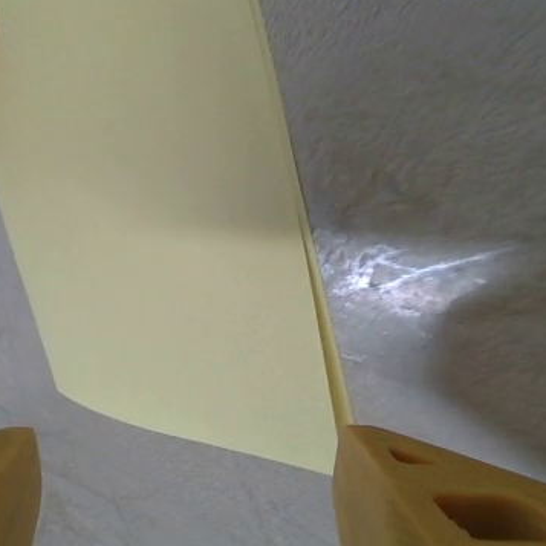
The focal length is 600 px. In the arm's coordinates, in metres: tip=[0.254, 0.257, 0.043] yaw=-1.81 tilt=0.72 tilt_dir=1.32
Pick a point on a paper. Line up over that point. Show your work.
Paper: at (124, 95)
Spot straight below the gripper: (302, 356)
Gap right in the picture: about -0.045 m
Gap up in the picture: about 0.044 m
Picture right, in the arm's axes = (cos(yaw), sin(yaw)) = (cos(-1.81), sin(-1.81)) = (-0.237, -0.972)
Picture up, in the arm's axes = (-sin(yaw), cos(yaw)) = (0.972, -0.237)
Move = gap right * picture right + gap up * picture up = -0.045 * (-0.237, -0.972) + 0.044 * (0.972, -0.237) = (0.053, 0.033) m
Target = tip + move = (0.254, 0.257) + (0.053, 0.033) = (0.307, 0.290) m
Distance to move = sqrt(0.053^2 + 0.033^2) = 0.062 m
Lined up before the move (within 0.02 m)? 0.062 >= 0.02, so no
